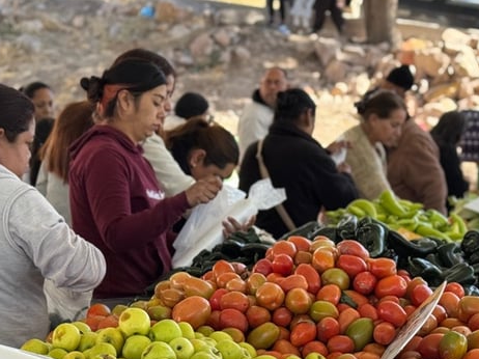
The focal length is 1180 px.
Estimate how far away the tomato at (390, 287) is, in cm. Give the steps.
Edge pixels: (376, 286), (407, 286)
Physical size ≈ 11.3 cm
Apparent size = 407 − 376 = 31 px
Depth = focal length × physical size / apparent size = 1180 × 11.3 / 31 = 430.1 cm
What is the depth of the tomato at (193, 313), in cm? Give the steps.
Edge pixels: (171, 312), (211, 312)
Physical size ≈ 13.7 cm
Apparent size = 211 − 171 = 40 px
Depth = focal length × physical size / apparent size = 1180 × 13.7 / 40 = 404.1 cm
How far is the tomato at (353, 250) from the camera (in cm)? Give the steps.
Edge pixels: (337, 246), (368, 253)
Physical size ≈ 12.3 cm
Apparent size = √((368 − 337)² + (253 − 246)²) = 32 px
Depth = focal length × physical size / apparent size = 1180 × 12.3 / 32 = 453.6 cm
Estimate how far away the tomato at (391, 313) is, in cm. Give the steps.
Edge pixels: (377, 305), (407, 319)
Physical size ≈ 11.4 cm
Apparent size = √((407 − 377)² + (319 − 305)²) = 33 px
Depth = focal length × physical size / apparent size = 1180 × 11.4 / 33 = 407.6 cm
